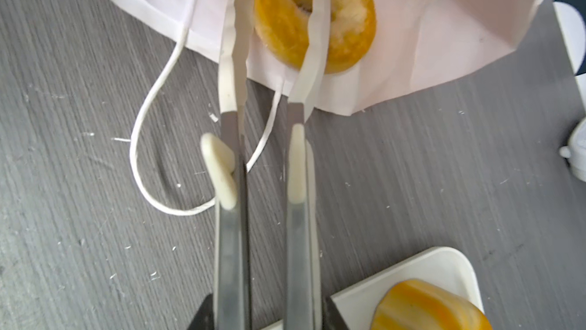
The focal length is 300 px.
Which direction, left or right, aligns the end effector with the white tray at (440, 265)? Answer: Right.
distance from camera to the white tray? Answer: Approx. 24.6 cm.
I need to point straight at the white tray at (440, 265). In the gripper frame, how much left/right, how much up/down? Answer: Right: 14.6 cm / down: 11.0 cm.
